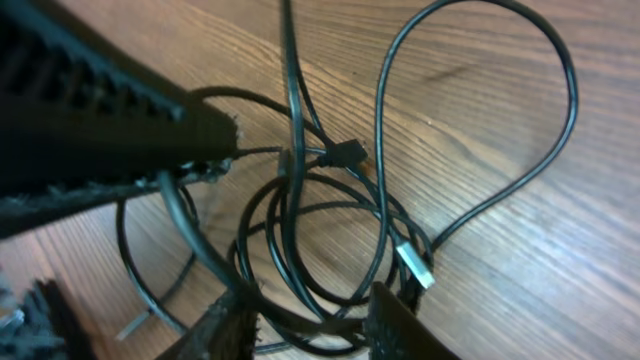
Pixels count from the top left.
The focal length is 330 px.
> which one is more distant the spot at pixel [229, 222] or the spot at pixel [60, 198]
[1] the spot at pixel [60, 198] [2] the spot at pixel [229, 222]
[2]
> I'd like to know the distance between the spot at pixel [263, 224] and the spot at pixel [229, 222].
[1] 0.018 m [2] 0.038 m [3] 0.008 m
[2]
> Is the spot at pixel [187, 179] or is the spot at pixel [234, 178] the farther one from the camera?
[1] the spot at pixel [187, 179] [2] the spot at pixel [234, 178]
[2]
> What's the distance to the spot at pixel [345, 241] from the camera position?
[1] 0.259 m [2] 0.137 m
[1]
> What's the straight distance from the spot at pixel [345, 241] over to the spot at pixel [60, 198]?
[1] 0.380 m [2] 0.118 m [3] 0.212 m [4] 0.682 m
[3]
